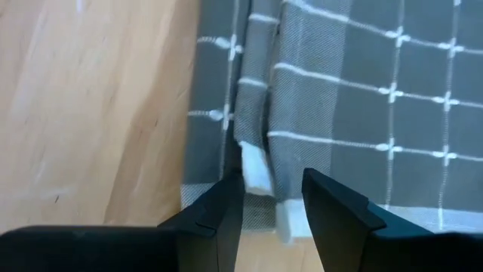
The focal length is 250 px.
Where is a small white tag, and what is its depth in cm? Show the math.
Location: (256, 168)
Endpoints: (250, 143), (260, 195)
Size in the image = sqrt((260 - 250)^2 + (195 - 143)^2) = 53 px
Actual size: about 2.4 cm
Distance = focal length * actual size / size in the image = 250 * 2.4 / 53 = 11.3 cm
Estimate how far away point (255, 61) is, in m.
0.115
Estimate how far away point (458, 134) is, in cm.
13.5
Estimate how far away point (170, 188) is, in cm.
11.0
